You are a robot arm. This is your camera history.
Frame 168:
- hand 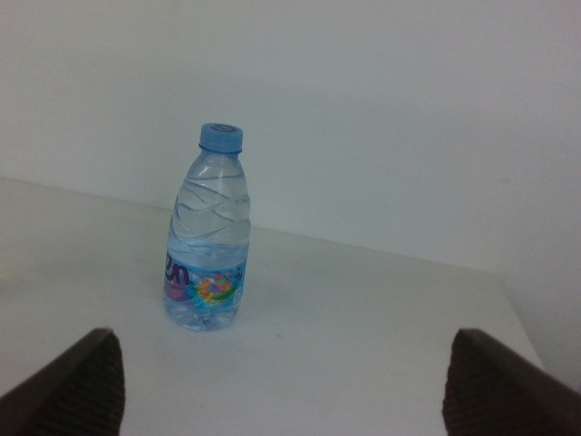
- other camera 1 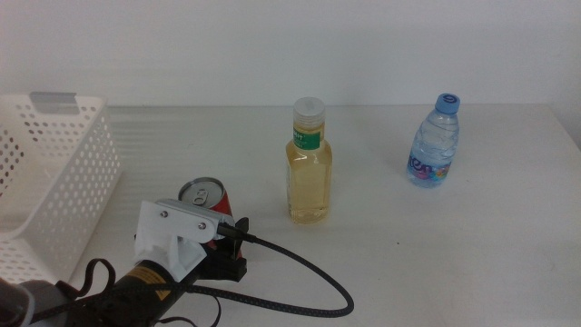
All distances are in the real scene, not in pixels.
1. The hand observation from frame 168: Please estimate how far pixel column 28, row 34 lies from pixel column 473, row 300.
58.1cm
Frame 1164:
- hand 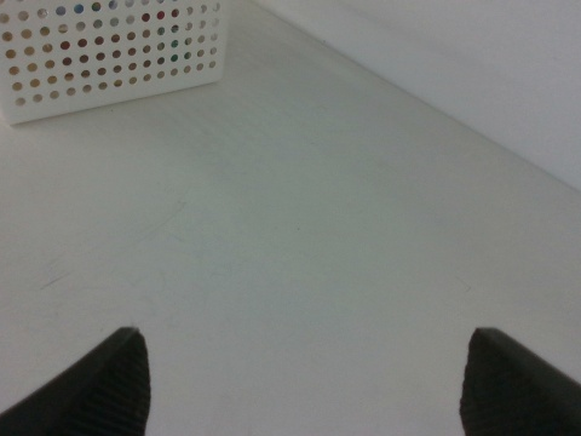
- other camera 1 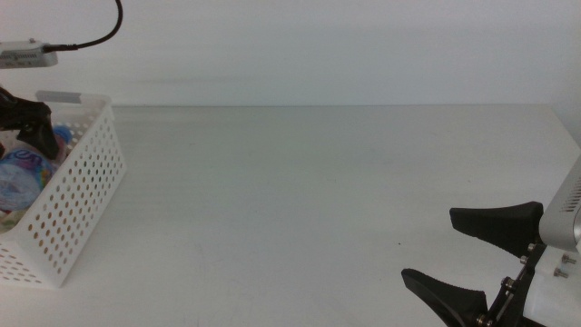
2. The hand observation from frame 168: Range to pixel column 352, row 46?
59.4cm
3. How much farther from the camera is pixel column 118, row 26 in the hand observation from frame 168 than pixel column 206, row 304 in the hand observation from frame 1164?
19.7cm
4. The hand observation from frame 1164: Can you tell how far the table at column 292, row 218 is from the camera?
49.1cm
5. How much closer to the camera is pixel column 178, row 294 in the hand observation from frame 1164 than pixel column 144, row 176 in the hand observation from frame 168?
26.2cm
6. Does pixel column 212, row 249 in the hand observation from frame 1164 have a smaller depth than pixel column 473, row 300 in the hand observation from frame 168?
Yep
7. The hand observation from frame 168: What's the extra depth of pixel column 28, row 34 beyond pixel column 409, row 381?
16.3cm
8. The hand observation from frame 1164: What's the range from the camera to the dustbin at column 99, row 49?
51.6cm
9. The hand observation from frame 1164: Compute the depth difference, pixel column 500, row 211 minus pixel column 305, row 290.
11.0cm
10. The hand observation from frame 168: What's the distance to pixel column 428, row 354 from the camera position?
49.4cm
